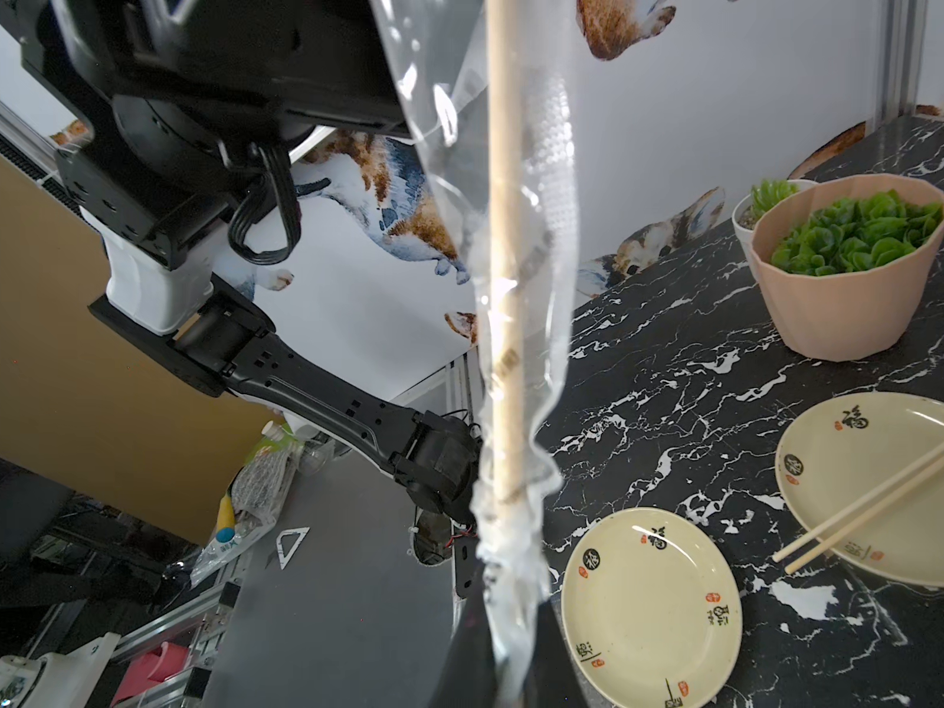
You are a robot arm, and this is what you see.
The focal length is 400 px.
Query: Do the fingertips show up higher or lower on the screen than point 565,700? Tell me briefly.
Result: In the shot, the fingertips appear higher than point 565,700.
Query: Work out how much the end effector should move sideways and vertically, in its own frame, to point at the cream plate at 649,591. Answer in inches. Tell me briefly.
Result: Shift 4.7 inches to the right and 9.5 inches down.
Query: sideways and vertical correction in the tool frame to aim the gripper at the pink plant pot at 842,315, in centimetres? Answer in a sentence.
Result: The gripper should go 28.3 centimetres to the right and 3.4 centimetres down.
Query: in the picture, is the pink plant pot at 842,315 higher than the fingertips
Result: Yes.
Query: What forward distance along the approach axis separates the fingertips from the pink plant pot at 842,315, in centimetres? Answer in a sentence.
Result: Ignoring sideways offset, the pink plant pot at 842,315 is ahead of the fingertips along the approach axis by 26.2 centimetres.
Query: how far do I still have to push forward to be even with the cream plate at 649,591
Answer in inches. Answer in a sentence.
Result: In the pointing direction, the distance still to close between the jaws and the cream plate at 649,591 is 6.6 inches.
